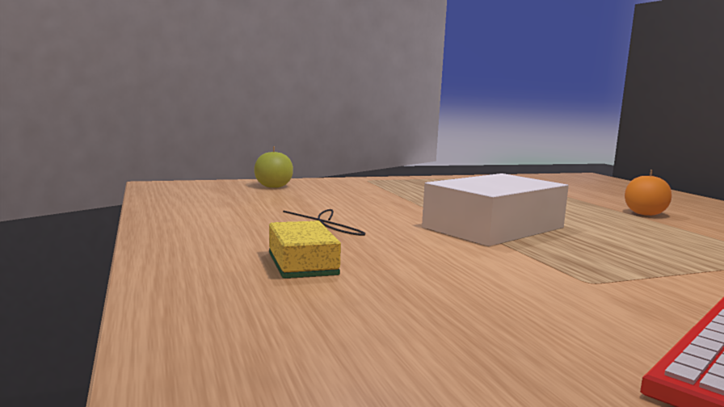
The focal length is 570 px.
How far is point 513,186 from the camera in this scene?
735 mm

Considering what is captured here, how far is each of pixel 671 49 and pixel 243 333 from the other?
118.7 cm

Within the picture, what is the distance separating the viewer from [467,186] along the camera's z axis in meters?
0.72

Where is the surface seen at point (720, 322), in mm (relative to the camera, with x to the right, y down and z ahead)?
(269, 89, 425)

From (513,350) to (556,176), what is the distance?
0.94m

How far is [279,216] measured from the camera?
2.566ft

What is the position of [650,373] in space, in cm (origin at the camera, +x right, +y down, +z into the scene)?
(17.7, 10.5, 34.8)

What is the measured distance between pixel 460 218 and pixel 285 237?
24.7 centimetres

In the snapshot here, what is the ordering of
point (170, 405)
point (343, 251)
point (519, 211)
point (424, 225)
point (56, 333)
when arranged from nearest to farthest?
1. point (170, 405)
2. point (343, 251)
3. point (519, 211)
4. point (424, 225)
5. point (56, 333)

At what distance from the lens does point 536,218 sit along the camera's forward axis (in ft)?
2.38

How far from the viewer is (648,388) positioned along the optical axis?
345 millimetres

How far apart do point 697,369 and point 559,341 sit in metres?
0.09

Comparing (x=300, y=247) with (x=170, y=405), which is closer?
(x=170, y=405)

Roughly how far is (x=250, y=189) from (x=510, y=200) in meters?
0.47

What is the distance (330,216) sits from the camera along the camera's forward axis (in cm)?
78.2

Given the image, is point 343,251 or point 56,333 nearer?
point 343,251

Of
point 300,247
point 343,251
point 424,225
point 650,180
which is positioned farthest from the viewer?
point 650,180

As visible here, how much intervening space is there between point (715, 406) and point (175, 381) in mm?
314

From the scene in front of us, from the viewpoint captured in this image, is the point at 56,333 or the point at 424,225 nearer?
the point at 424,225

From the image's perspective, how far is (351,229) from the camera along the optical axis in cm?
72.2

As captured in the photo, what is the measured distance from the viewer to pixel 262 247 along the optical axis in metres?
0.63

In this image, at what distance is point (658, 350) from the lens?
1.360 ft

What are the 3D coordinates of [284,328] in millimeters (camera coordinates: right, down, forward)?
(-59, 94, 425)
